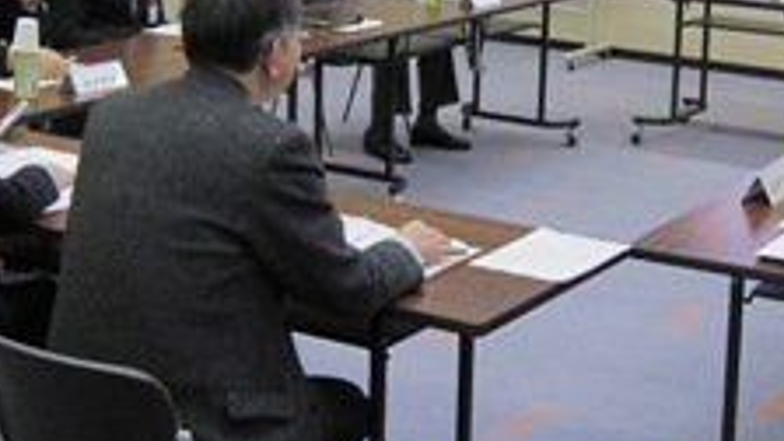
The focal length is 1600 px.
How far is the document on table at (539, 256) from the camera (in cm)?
289.5
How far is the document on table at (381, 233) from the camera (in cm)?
289.5
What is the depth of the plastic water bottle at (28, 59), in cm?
394.7
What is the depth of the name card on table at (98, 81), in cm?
429.1
